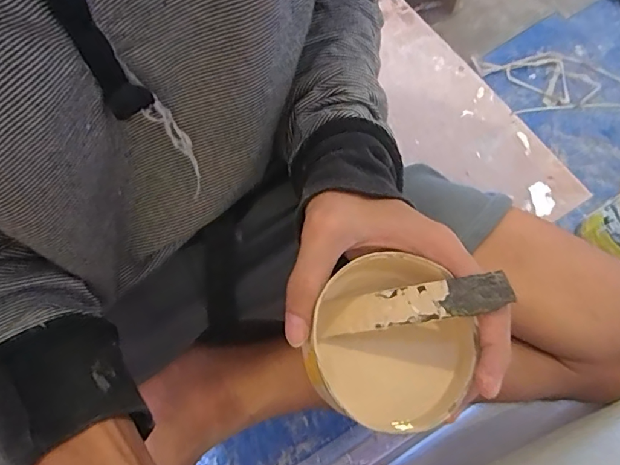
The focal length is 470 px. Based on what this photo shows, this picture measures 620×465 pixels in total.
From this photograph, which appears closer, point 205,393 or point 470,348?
point 470,348

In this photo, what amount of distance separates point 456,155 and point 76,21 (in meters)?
0.470

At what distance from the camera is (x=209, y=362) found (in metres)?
0.431

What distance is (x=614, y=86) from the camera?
4.260 feet

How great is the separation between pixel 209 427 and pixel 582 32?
1.529m

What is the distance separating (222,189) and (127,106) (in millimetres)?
92

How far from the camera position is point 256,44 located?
0.886 ft

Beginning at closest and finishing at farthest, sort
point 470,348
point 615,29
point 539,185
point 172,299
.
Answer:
point 470,348
point 172,299
point 539,185
point 615,29

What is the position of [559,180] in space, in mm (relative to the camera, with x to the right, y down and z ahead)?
(300, -63, 569)

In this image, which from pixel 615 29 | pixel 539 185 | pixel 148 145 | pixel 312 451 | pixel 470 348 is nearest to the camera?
pixel 470 348

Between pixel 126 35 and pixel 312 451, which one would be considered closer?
pixel 126 35

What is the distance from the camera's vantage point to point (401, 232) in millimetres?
251

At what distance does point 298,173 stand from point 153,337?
0.195 m

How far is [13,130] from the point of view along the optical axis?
22.1cm

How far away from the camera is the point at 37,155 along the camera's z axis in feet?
0.768

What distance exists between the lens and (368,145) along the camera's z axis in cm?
28.7

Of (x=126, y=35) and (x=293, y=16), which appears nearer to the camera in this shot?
(x=126, y=35)

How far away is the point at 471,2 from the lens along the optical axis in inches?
55.26

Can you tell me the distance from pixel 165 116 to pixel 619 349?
384 millimetres

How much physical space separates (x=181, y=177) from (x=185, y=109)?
0.052m

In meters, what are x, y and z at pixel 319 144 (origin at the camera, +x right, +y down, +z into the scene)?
(0.006, -0.055, 0.293)

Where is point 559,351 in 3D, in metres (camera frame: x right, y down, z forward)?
(0.207, 0.098, 0.392)

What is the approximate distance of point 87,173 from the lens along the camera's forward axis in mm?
266
